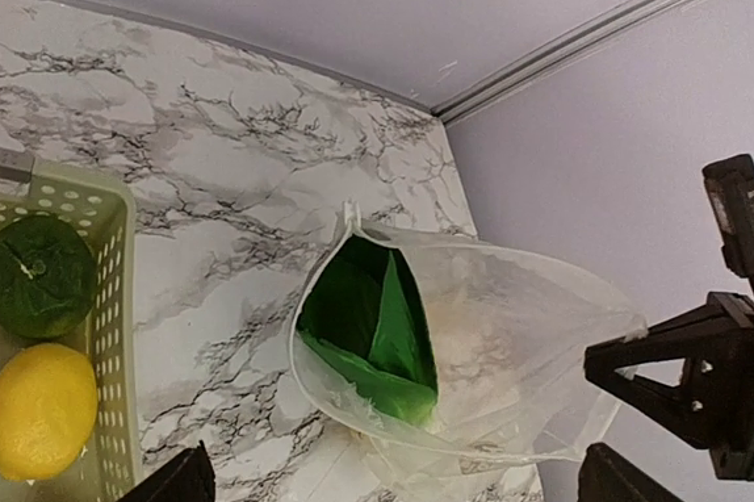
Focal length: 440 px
Which direction, right or left, takes the gripper closer to the yellow fruit @ (38, 408)? left
What direction should the gripper shift laterally to get farther from the basket @ (97, 473)? right
Would the fingertips overshoot the yellow fruit @ (38, 408) if the gripper advanced 0.9 inches? Return a boolean. false
